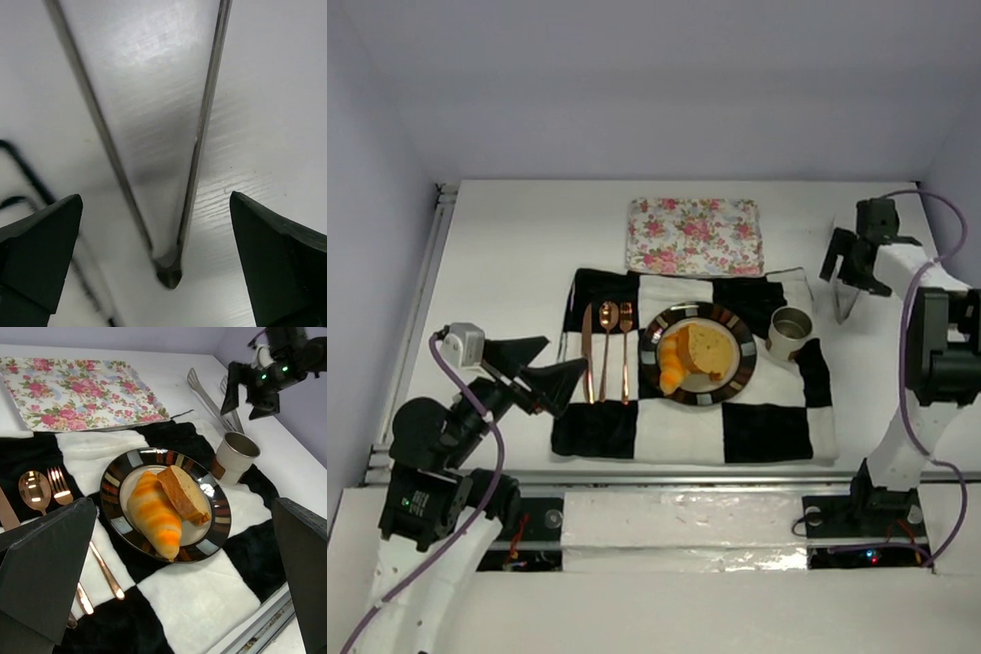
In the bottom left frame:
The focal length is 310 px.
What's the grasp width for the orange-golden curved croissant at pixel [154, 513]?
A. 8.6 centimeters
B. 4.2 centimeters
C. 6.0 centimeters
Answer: C
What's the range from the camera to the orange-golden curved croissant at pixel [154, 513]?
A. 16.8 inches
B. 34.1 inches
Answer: A
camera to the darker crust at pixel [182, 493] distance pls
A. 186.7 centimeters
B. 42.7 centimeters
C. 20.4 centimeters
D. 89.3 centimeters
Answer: B
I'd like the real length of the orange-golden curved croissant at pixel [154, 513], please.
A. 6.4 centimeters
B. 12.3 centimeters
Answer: B
